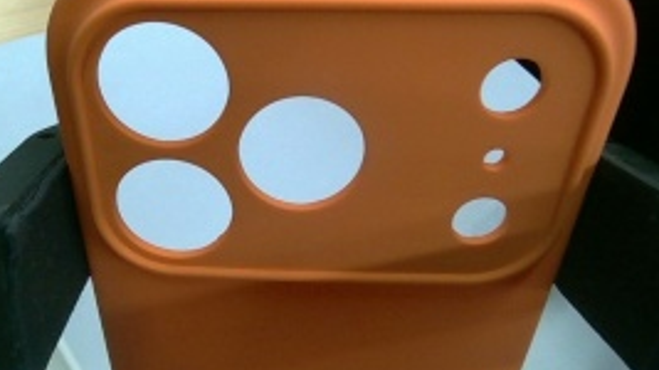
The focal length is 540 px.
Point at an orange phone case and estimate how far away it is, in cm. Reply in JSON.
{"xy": [344, 321], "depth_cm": 8.9}
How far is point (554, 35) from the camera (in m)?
0.067
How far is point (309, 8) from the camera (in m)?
0.066
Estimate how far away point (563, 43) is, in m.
0.068
